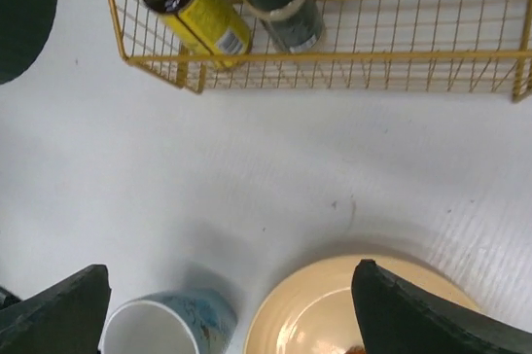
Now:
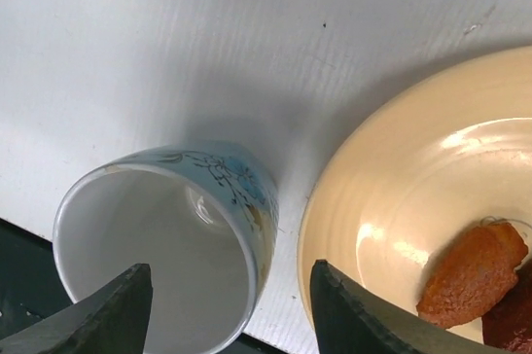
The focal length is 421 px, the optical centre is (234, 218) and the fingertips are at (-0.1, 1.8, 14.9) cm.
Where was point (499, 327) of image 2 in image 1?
out of view
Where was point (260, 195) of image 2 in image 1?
[211, 321]
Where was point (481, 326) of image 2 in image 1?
out of view
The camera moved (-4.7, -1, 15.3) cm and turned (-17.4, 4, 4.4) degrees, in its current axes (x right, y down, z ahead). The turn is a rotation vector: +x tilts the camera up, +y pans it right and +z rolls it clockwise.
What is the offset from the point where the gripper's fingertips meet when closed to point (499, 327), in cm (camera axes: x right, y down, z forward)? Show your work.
In image 1: out of view, so can't triangulate
Depth ≈ 20.4 cm
Right of the camera ≈ 13.0 cm
Down from the camera ≈ 5.3 cm
Offset = (right, down, depth) - fingertips = (13.0, 5.3, 20.4) - (-0.1, 1.8, 14.9) = (13.1, 3.5, 5.5) cm
Would the fingertips close on that exact spot? no
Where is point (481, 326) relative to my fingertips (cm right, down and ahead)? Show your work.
In image 1: out of view, so can't triangulate
Depth ≈ 21.5 cm
Right of the camera ≈ 12.8 cm
Down from the camera ≈ 5.5 cm
Offset = (right, down, depth) - fingertips = (12.8, 5.5, 21.5) - (-0.1, 1.8, 14.9) = (12.9, 3.7, 6.6) cm
Would the fingertips close on that exact spot? no
